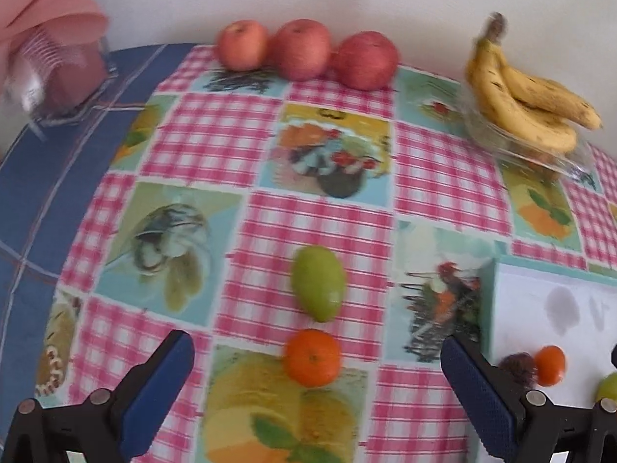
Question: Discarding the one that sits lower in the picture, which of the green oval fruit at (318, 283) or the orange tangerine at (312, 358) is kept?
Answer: the green oval fruit

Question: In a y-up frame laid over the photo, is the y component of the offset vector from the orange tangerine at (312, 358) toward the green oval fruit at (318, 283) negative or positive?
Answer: positive

